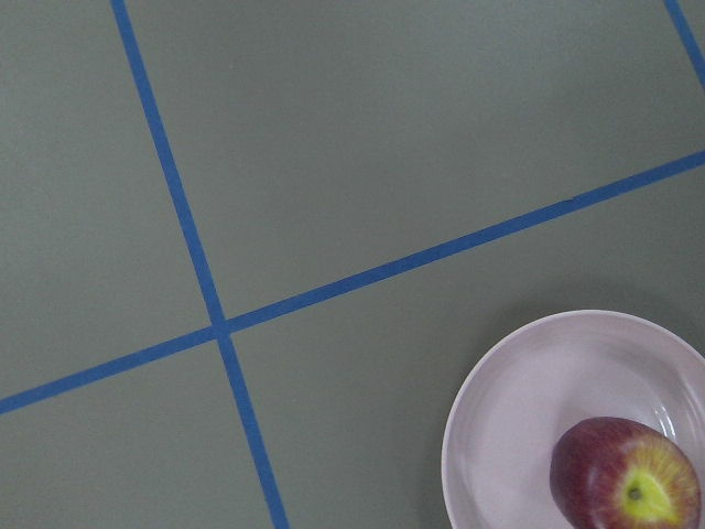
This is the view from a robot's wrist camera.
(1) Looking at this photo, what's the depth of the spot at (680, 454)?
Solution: 11.4 in
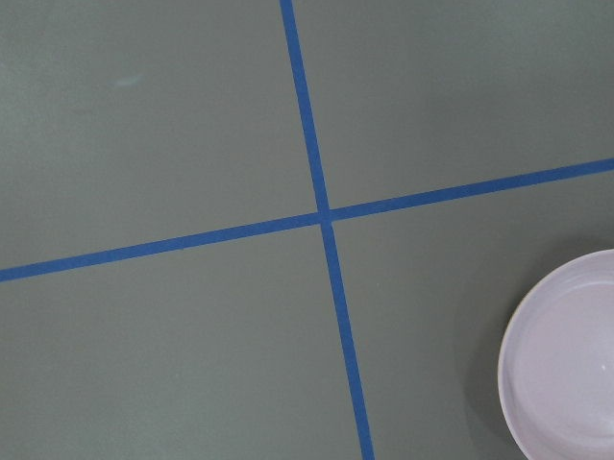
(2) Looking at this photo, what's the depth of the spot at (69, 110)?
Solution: 14.9 in
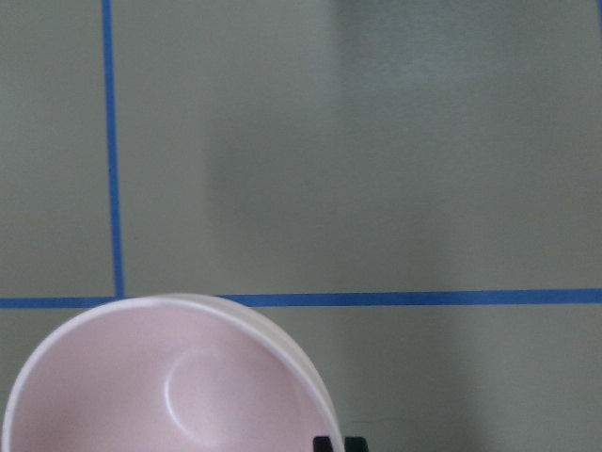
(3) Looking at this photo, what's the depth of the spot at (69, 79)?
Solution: 15.9 in
